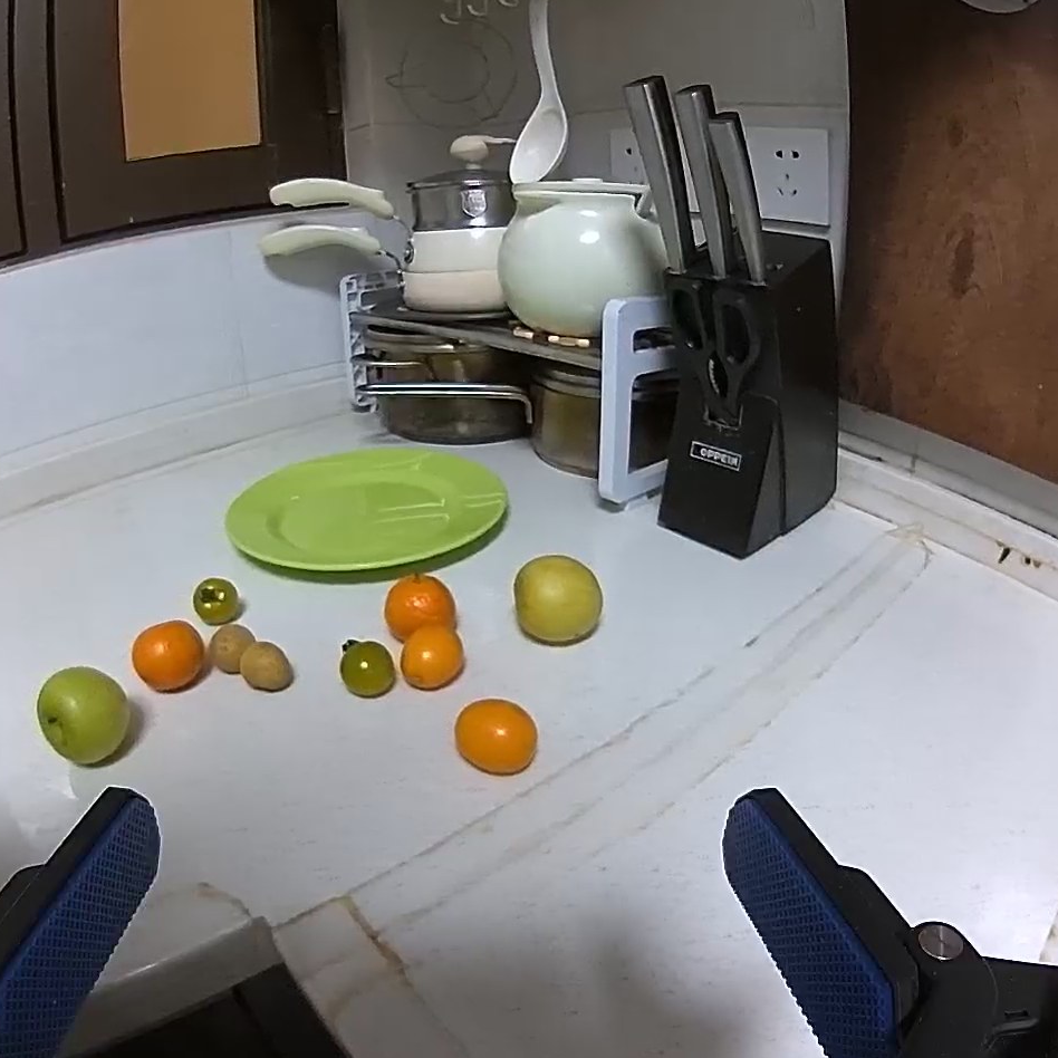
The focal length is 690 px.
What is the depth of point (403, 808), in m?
0.29
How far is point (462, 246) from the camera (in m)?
0.61
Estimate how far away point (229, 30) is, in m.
0.59
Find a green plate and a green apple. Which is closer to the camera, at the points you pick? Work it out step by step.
Green plate: at (373, 507), depth ~ 55.6 cm
Green apple: at (82, 708), depth ~ 29.6 cm
Compare the depths: 29.6 < 55.6
Answer: green apple
